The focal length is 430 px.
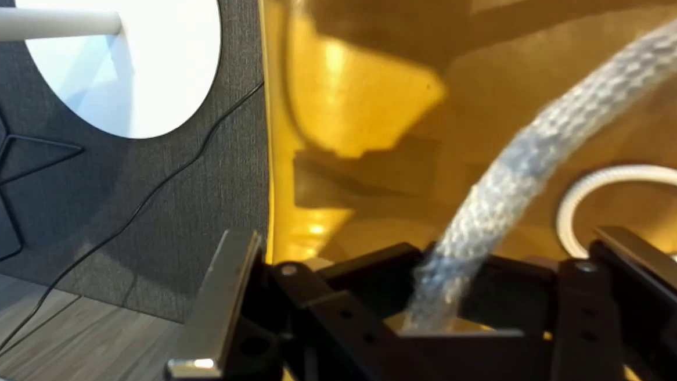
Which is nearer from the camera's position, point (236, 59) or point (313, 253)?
point (313, 253)

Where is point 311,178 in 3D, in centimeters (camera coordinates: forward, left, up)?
(23.0, 1.5, 0.7)

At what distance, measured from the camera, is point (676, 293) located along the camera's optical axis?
102mm

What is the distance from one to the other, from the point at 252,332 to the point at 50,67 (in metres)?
1.343

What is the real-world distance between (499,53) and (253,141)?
90.8 centimetres

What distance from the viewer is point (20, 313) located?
55.04 inches

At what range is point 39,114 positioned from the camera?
4.068 ft

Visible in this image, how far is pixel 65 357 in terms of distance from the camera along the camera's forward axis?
124.8cm

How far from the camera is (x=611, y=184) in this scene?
200 millimetres

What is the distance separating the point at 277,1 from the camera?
7.94 inches

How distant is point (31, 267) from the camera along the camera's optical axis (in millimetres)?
1495

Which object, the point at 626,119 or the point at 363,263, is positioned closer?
the point at 363,263

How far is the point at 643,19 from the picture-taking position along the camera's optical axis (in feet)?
0.567

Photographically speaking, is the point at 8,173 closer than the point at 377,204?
No

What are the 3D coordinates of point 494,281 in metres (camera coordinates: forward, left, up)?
(0.130, -0.047, -0.028)

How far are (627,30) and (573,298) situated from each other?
0.443 ft

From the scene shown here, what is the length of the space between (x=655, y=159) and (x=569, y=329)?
14.7cm

